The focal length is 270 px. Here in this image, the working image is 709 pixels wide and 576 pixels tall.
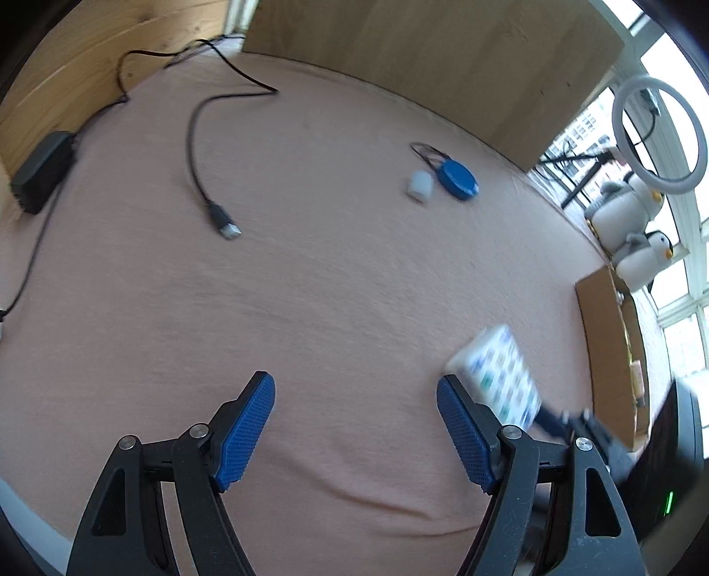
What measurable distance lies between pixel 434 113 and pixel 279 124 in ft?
0.915

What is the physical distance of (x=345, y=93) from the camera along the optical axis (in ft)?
0.894

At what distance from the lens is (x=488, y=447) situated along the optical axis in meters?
0.065

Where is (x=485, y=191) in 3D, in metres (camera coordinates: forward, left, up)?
(0.285, -0.159, 0.134)

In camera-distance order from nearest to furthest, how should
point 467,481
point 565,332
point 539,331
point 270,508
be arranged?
point 270,508 → point 467,481 → point 539,331 → point 565,332

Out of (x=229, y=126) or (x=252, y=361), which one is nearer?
(x=252, y=361)

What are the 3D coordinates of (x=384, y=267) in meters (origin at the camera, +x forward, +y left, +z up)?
(0.181, -0.019, 0.023)

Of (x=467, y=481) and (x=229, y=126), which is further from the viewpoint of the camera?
(x=229, y=126)

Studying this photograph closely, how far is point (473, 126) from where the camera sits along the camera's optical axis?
35.0cm

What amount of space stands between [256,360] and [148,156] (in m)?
0.186

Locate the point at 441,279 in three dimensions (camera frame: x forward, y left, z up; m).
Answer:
(0.197, -0.065, 0.017)

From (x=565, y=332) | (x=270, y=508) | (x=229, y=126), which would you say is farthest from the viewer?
(x=565, y=332)

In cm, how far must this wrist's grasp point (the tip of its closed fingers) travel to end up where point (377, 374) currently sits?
2.5

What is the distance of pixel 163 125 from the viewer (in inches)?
6.34

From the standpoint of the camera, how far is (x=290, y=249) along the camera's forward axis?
16.1cm

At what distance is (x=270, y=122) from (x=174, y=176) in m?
0.106

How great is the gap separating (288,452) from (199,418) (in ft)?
0.156

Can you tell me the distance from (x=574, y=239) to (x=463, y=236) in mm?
357

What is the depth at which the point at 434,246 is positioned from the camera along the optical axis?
208 millimetres

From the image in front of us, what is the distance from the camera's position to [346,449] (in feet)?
0.421

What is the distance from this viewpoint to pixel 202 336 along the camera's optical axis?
0.406 feet

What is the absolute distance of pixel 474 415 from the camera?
0.263 ft

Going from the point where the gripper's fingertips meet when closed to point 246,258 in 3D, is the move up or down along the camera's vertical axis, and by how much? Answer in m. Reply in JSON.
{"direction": "up", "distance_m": 0.060}

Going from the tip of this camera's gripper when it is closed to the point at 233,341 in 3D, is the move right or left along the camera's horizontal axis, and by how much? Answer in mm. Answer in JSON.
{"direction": "left", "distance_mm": 62}

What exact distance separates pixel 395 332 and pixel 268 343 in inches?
2.99

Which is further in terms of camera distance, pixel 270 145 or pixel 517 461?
pixel 270 145

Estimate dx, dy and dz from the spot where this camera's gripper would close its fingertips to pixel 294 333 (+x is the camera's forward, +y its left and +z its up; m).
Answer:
(0.013, 0.032, 0.018)
